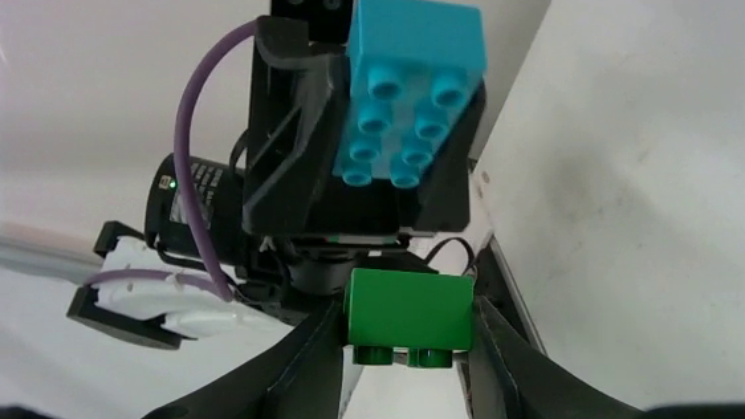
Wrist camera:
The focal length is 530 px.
> Does the green lego located at [416, 313] need to move down or up in the image so that it reaches the small teal plastic brick located at [416, 51]?
up
> Is the small teal plastic brick located at [416, 51] over 5.8 centimeters wide?
no
